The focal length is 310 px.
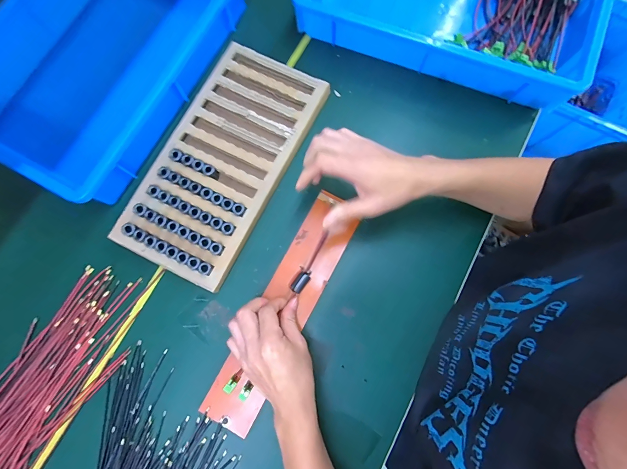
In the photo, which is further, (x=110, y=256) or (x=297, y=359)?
(x=110, y=256)

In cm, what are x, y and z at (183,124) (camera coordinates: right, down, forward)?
(-20.0, -16.9, 47.3)

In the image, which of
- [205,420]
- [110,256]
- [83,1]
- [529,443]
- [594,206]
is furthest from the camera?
[83,1]

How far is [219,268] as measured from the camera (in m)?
0.43

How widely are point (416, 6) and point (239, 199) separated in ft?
1.58

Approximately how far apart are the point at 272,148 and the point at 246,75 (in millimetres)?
133

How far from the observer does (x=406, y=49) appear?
457 millimetres

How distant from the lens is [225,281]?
0.45m

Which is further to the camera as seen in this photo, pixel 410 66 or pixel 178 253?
pixel 410 66

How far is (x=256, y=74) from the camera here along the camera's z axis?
490mm

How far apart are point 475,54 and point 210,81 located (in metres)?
0.39

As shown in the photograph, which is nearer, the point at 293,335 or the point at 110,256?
the point at 293,335

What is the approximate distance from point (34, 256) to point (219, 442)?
41.4cm

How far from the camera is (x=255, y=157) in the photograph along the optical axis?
18.22 inches

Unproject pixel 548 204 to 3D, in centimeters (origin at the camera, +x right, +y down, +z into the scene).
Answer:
(29.3, -3.8, 38.5)

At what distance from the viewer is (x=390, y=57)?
493 millimetres

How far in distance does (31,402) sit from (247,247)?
35.6 cm

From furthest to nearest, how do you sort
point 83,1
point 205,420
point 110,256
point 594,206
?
point 83,1, point 110,256, point 205,420, point 594,206

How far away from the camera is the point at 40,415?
1.364 ft

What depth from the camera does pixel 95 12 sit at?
546mm

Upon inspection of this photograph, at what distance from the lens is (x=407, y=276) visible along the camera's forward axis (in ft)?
1.49

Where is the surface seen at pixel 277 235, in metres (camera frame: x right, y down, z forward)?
(-0.055, 0.002, 0.464)

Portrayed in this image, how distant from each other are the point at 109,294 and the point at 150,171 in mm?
190
